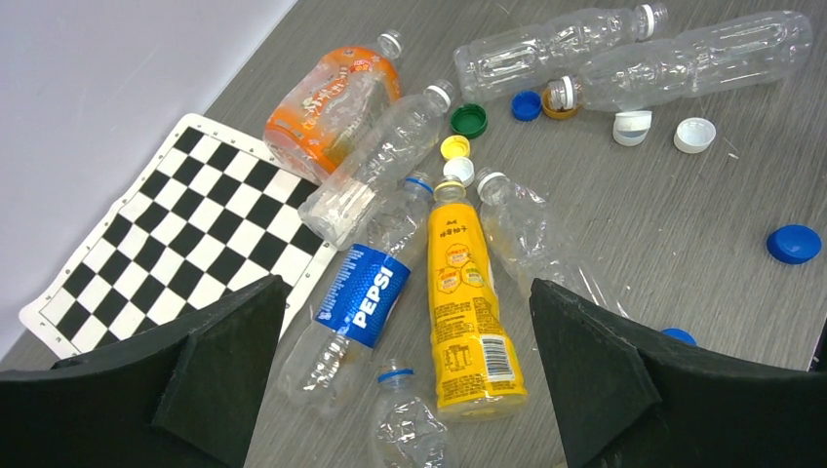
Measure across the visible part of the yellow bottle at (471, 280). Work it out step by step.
Physical size ≈ 20.7 cm
Opposite edges: (462, 183), (484, 419)
Size in the image = sqrt((484 - 462)^2 + (419 - 183)^2) = 237 px
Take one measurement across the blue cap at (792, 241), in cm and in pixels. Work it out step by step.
Physical size ≈ 2.9 cm
Opposite edges: (784, 227), (804, 261)
Size in the image = sqrt((804 - 784)^2 + (261 - 227)^2) = 39 px
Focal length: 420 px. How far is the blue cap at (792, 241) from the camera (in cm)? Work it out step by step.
Distance = focal length * physical size / size in the image = 420 * 2.9 / 39 = 31.2 cm
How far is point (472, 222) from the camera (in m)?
0.367
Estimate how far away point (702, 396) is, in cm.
6.3
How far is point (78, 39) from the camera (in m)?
0.463
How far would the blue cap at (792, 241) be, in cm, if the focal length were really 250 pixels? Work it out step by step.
Distance = focal length * physical size / size in the image = 250 * 2.9 / 39 = 18.6 cm
